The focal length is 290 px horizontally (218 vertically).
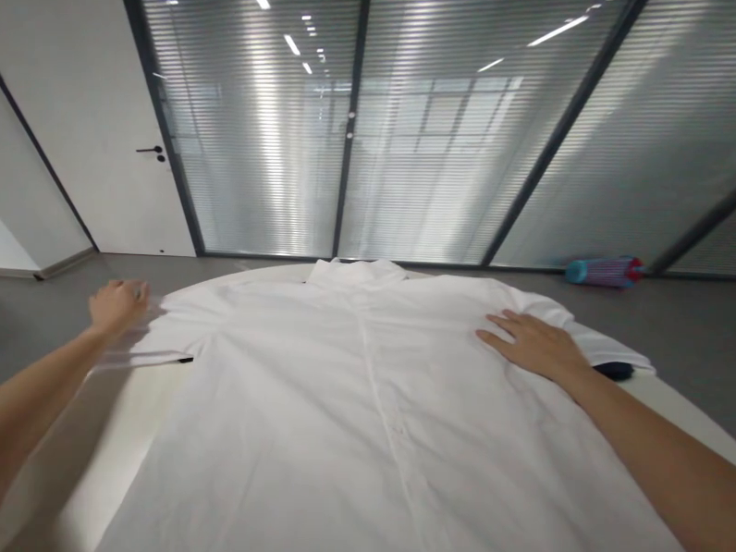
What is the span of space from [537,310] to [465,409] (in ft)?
0.975

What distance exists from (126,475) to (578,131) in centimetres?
312.5

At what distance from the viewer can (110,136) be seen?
1.554 meters

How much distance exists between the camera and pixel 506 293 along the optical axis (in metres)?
0.588

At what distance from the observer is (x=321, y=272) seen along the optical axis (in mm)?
588

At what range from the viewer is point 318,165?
196.86 inches

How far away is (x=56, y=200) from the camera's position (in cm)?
169.8

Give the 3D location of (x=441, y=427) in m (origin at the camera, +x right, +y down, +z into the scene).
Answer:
(0.073, 0.212, 0.322)

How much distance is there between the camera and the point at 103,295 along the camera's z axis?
0.373m

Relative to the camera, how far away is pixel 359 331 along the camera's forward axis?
1.487 feet

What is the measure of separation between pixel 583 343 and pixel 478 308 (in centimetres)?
14.2

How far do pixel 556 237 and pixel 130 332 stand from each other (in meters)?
2.675

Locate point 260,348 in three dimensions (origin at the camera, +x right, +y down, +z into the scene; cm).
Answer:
(-14.9, 13.3, 37.6)

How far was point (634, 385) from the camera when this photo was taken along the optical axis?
468mm

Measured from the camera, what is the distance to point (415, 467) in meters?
0.268

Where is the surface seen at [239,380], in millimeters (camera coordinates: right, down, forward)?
(-155, 169, 319)
